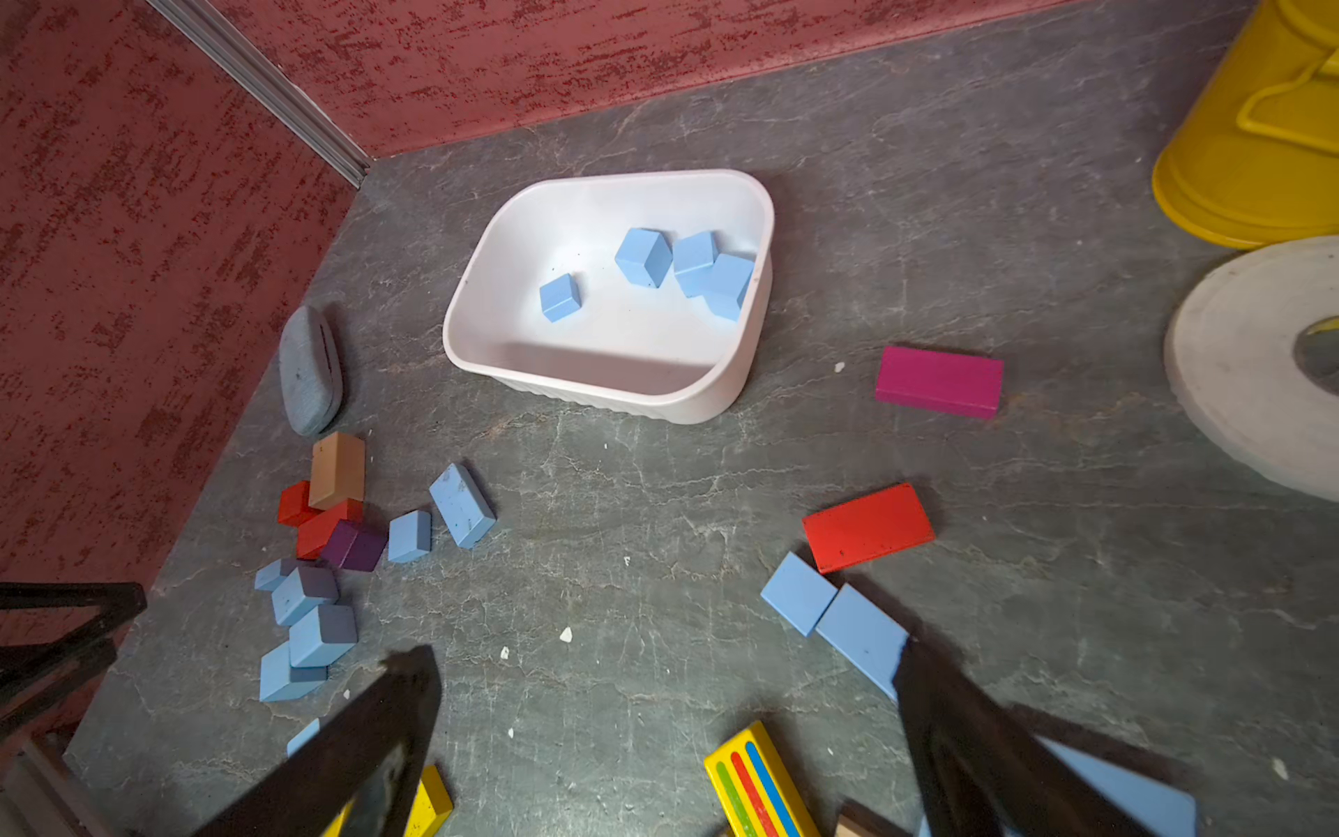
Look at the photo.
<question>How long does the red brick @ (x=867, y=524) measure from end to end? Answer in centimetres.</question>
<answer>approx. 6.1cm</answer>
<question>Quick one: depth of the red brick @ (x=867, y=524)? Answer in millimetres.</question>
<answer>approx. 251mm</answer>
